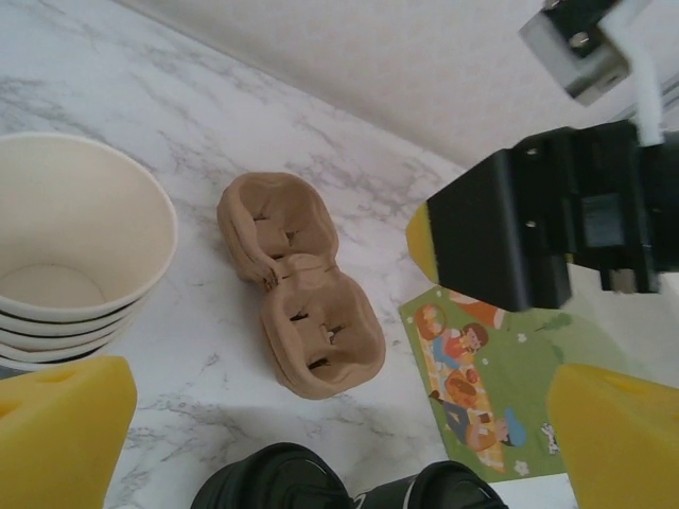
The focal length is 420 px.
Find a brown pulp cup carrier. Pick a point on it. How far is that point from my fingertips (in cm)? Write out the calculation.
Where the fingertips would meet: pixel (342, 382), depth ≈ 9.5 cm
Brown pulp cup carrier: pixel (324, 334), depth ≈ 39.7 cm
Forward = object depth - fingertip depth = 39.7 - 9.5 = 30.2 cm
Right of the fingertips ≈ -1.4 cm
Down from the fingertips ≈ 4.8 cm
Straight-line distance = √(forward² + right² + down²) = √(30.2² + (-1.4)² + 4.8²) = 30.6 cm
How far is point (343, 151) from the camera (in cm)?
62.4
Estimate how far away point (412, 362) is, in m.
0.495
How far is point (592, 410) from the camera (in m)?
0.080
